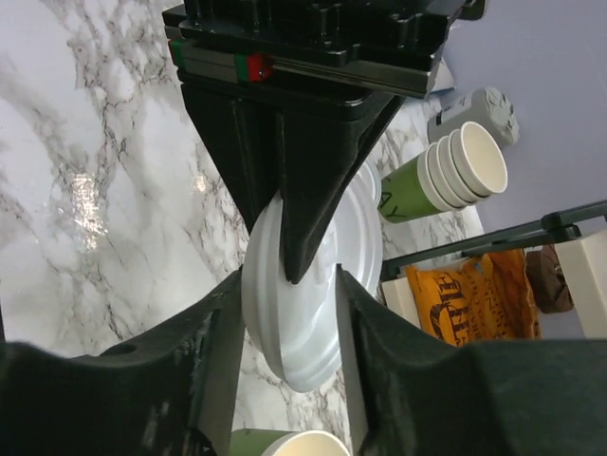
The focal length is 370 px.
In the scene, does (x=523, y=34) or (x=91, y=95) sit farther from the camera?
(x=523, y=34)

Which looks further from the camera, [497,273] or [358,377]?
[497,273]

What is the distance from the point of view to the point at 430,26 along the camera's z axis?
0.274 feet

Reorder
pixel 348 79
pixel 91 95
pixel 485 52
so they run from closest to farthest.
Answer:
pixel 348 79, pixel 91 95, pixel 485 52

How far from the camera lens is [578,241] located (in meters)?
0.314

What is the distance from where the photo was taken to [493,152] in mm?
436

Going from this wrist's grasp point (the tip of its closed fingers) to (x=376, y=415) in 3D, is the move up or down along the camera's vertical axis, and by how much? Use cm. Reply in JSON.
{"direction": "down", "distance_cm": 1.8}

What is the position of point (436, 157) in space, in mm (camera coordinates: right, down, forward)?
(148, -82, 422)

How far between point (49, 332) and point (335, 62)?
292 millimetres

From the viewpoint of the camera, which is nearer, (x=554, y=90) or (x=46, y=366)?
(x=46, y=366)

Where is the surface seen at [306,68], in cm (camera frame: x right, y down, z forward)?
(0.0, -4.2, 9.6)

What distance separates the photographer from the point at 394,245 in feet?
1.736

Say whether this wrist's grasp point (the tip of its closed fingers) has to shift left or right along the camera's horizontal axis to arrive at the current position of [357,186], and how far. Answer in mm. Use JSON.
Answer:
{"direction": "right", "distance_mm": 30}

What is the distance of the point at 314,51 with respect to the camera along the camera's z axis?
0.086 m

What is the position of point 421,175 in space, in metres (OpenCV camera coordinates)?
(0.136, -0.064, 0.437)

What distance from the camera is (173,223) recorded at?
0.348 m

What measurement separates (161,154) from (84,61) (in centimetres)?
10.7

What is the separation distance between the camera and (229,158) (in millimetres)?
124

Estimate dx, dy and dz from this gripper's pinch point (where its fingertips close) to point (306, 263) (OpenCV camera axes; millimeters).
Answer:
(6, -6, 1)

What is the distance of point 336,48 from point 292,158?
0.113ft

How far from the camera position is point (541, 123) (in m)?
0.618

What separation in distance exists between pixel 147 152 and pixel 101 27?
0.134 metres

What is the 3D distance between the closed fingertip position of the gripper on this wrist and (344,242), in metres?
0.042

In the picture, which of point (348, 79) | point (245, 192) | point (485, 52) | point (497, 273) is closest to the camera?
point (348, 79)

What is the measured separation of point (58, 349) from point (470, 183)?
0.408 meters

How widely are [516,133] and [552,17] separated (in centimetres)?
18.6

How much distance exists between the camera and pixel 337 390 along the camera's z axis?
406 millimetres
